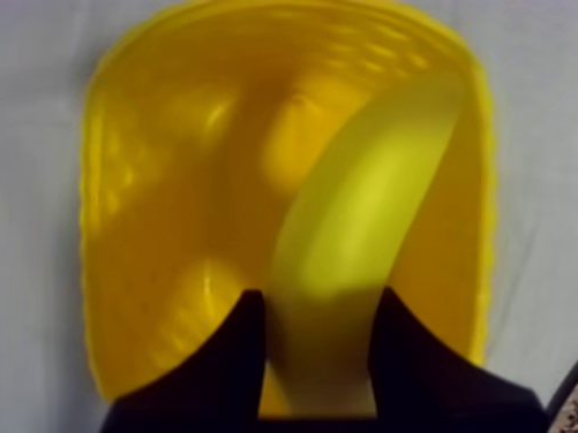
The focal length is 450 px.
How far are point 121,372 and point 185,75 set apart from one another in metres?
0.167

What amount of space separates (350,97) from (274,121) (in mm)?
52

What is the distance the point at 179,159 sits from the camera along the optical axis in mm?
278

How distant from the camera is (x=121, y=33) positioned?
310 mm

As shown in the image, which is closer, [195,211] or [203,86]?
[203,86]

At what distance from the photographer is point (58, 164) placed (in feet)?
1.041

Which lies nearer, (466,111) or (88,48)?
(466,111)

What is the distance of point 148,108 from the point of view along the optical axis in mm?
234

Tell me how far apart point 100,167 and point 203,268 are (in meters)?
0.113

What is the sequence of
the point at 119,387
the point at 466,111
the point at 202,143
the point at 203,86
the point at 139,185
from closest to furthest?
the point at 466,111 → the point at 119,387 → the point at 139,185 → the point at 203,86 → the point at 202,143

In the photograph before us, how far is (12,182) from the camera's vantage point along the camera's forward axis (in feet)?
1.055

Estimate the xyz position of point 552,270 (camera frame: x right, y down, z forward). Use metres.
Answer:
(0.195, 0.040, 0.289)

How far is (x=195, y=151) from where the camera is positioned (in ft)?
0.943

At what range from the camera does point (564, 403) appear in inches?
10.98

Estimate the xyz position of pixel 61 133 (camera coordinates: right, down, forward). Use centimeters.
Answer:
(-18.0, -6.6, 31.7)

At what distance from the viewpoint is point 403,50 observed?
0.686 ft

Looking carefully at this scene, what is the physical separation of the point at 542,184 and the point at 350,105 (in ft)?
0.507

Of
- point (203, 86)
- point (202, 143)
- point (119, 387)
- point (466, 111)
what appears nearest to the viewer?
point (466, 111)

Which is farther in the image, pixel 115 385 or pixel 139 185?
pixel 139 185

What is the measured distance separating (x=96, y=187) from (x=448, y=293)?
180 millimetres

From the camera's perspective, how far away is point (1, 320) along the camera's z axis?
0.325m

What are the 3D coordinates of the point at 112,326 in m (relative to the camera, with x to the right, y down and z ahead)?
(-0.092, 0.057, 0.214)

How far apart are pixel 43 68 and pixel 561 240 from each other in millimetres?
433
